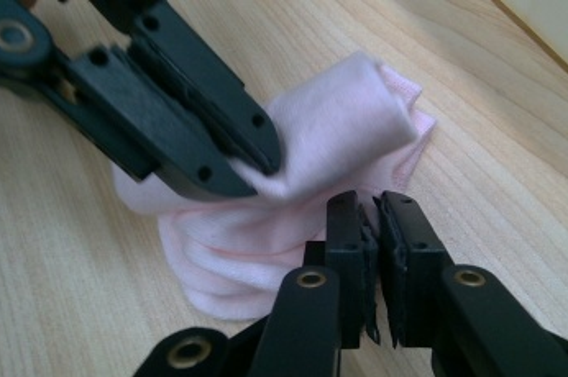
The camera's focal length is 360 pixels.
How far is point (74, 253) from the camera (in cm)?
11.6
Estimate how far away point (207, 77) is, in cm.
7.4
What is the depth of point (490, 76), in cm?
14.7
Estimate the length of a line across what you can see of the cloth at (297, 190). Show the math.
True span ≈ 10.3 cm
Edges: (165, 252), (432, 127)
Span in pixels = sqrt((432 - 165)^2 + (252 - 127)^2) = 295 px
